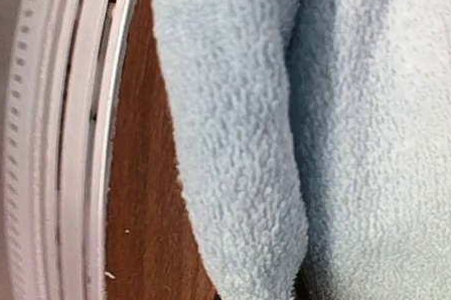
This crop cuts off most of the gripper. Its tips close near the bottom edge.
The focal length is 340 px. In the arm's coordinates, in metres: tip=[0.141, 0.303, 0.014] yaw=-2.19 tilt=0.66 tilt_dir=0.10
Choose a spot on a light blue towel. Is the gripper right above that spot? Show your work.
Light blue towel: at (367, 61)
Where the gripper would land: (276, 275)
Error right in the image ≈ 0.031 m
Error up in the image ≈ 0.064 m
Image right, in the arm's axes = (cos(yaw), sin(yaw)) = (cos(-2.19), sin(-2.19)) = (-0.580, -0.814)
Image up, in the arm's axes = (-sin(yaw), cos(yaw)) = (0.814, -0.580)
Move = error right × image right + error up × image up = 0.031 × (-0.580, -0.814) + 0.064 × (0.814, -0.580) = (0.034, -0.062) m
Target = tip + move = (0.141, 0.303) + (0.034, -0.062) = (0.175, 0.241) m
Distance to move = √(0.034² + (-0.062)²) = 0.071 m
Lined up (within 0.02 m)? 0.071 ≥ 0.02, so no
